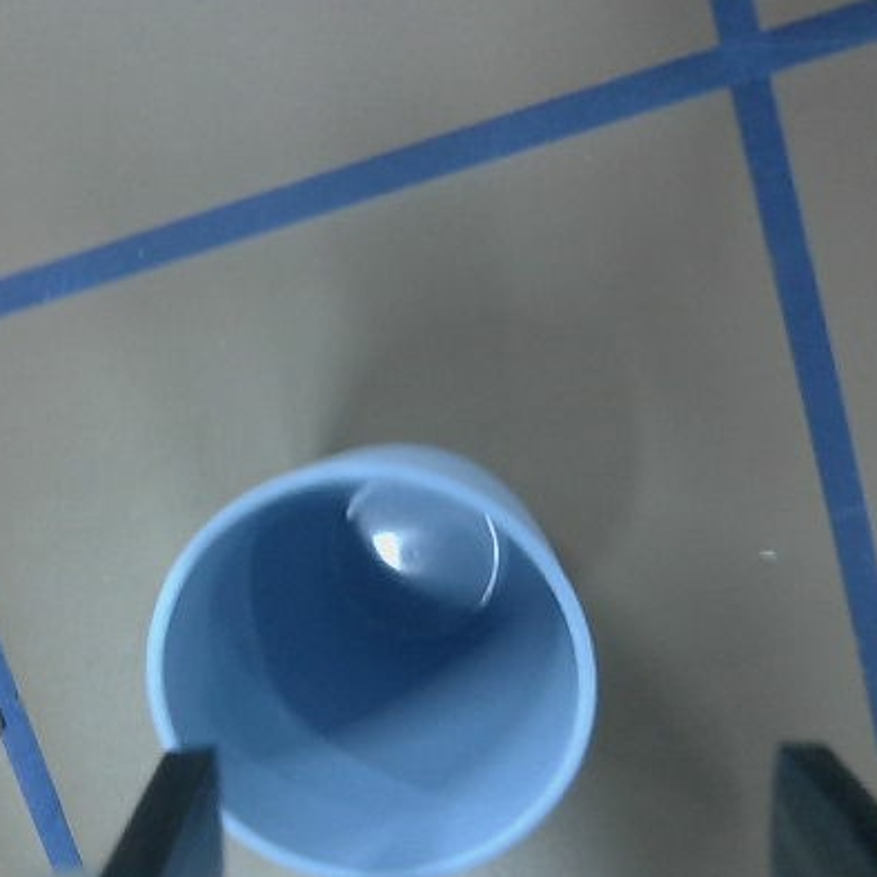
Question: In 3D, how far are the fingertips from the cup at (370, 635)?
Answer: The gap is 4.8 inches.

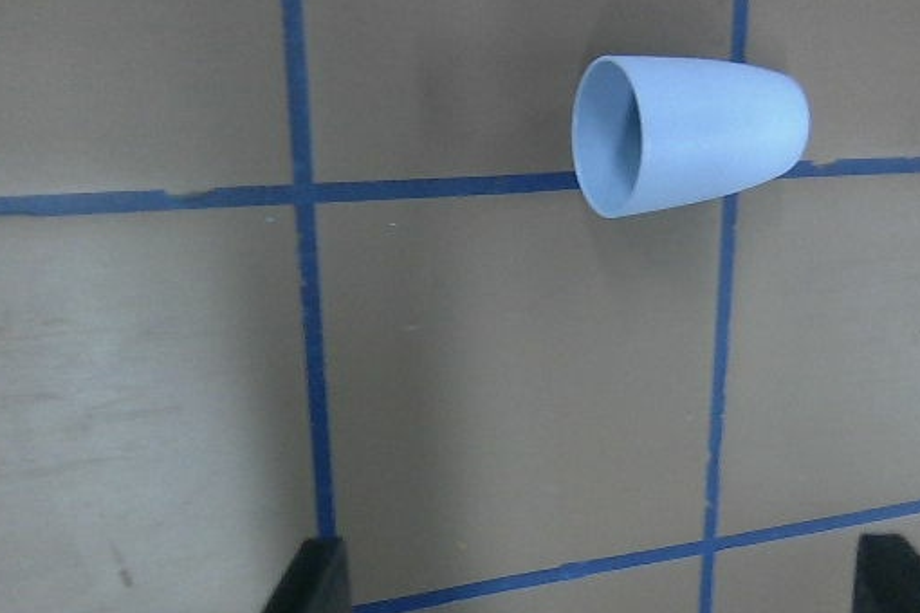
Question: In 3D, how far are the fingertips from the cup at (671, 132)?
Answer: The gap is 10.8 inches.

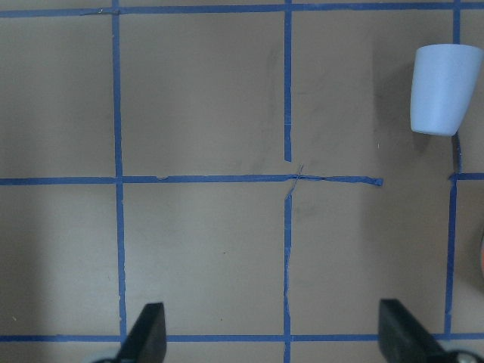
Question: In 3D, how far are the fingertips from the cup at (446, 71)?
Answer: The gap is 16.0 inches.

